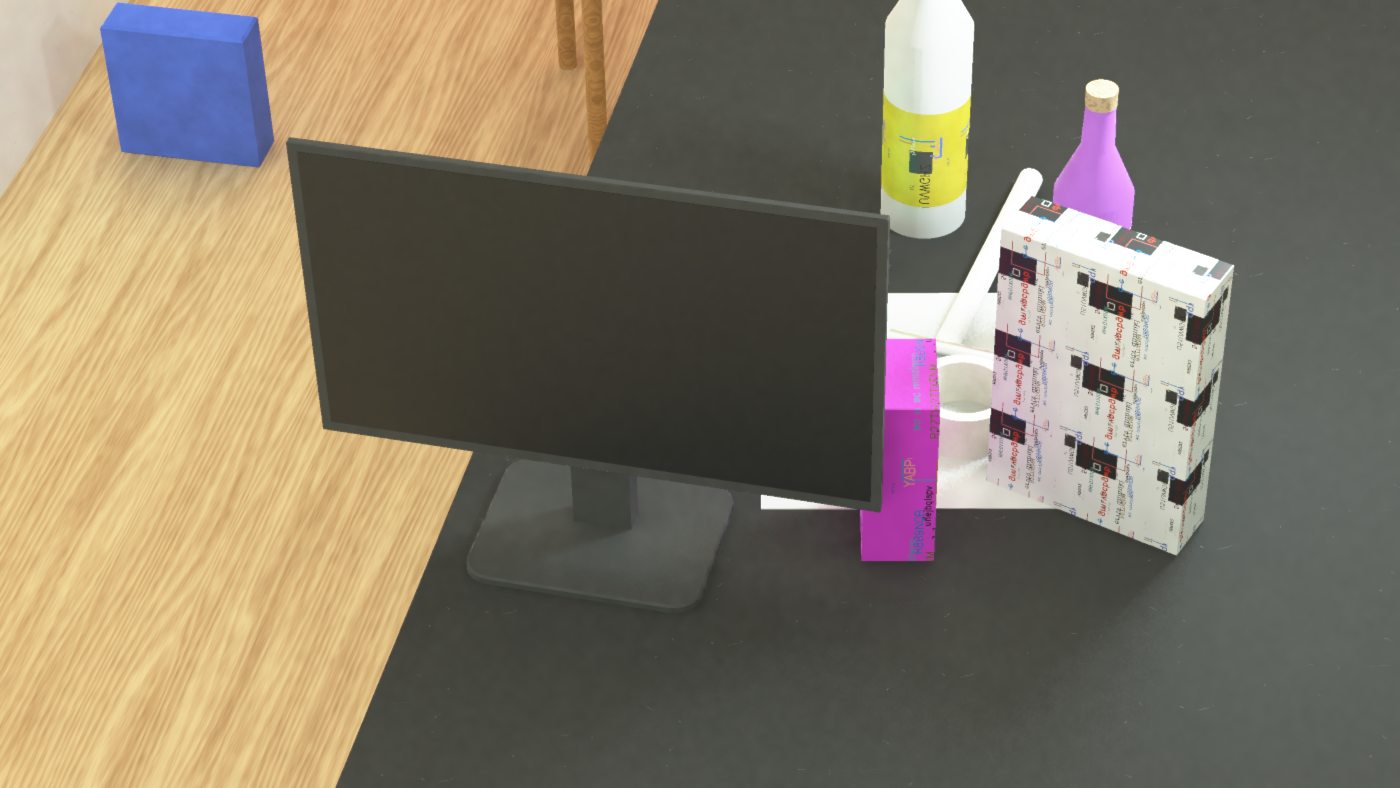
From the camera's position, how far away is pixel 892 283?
306.2 centimetres

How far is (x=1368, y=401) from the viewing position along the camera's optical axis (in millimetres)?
2907

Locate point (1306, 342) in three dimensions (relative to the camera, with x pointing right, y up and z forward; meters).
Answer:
(0.598, 0.051, 2.978)

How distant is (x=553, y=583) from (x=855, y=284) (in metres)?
0.423

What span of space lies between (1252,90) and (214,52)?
163.7cm

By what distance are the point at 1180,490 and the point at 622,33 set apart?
7.079 feet

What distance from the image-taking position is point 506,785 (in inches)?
100.20

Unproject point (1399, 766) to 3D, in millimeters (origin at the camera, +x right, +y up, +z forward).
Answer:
(589, -314, 2543)

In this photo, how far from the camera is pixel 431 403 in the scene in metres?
2.717

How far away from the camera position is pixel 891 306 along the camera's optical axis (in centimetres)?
303.1

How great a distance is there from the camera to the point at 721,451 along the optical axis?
2669 mm

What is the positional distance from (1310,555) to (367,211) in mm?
906

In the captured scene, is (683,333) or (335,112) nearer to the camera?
(683,333)

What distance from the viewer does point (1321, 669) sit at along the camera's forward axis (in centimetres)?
263.2

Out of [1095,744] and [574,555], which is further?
[574,555]

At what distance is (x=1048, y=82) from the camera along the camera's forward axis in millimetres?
3333

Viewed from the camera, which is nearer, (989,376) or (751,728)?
(751,728)

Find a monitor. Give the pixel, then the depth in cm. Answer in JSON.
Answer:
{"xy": [597, 354], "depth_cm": 263.2}
